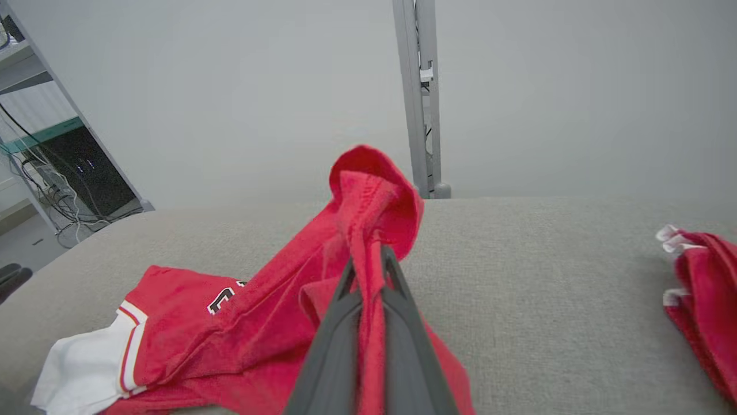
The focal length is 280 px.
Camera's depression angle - 29 degrees
